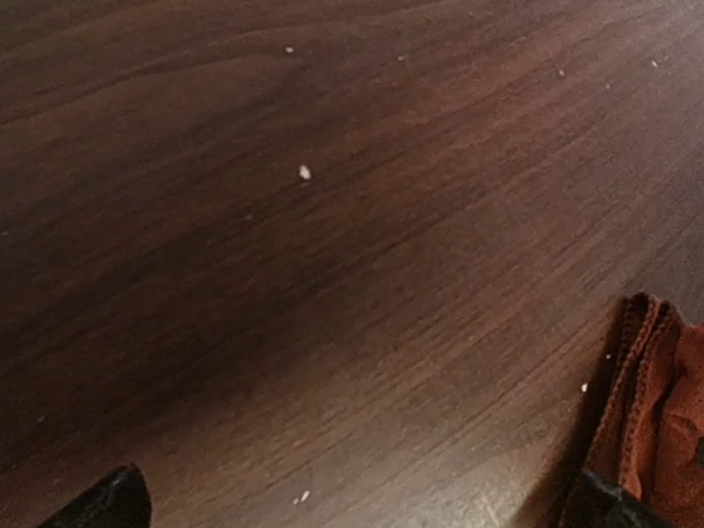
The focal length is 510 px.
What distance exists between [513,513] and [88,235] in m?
0.190

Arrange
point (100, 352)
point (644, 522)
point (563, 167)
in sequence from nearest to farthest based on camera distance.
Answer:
point (644, 522) → point (100, 352) → point (563, 167)

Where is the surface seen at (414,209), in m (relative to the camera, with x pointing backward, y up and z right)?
(-0.194, 0.021, 0.024)

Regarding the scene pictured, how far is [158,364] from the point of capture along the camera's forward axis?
151 mm

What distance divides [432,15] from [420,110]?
0.188 feet

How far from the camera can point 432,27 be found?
219 mm

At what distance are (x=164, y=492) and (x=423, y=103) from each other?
179 mm

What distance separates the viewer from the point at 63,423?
0.137m

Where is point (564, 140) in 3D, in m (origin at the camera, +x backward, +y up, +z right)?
(-0.232, 0.061, 0.106)

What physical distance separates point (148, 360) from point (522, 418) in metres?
0.143

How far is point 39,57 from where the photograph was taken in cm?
15.5

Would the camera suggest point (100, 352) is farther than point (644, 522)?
Yes

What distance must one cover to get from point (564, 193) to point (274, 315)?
0.484 ft

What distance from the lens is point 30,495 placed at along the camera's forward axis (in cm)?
12.7

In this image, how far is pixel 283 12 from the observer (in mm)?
194

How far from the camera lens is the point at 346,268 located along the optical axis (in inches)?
7.06

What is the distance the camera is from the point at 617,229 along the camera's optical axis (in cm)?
23.2

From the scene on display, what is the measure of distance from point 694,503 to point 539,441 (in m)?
0.084

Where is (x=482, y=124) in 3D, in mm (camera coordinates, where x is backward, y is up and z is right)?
(-215, 62, 58)

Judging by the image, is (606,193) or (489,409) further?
(606,193)

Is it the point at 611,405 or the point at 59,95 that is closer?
the point at 59,95

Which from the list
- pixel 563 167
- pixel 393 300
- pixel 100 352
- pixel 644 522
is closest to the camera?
pixel 644 522

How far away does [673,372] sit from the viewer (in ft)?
0.655
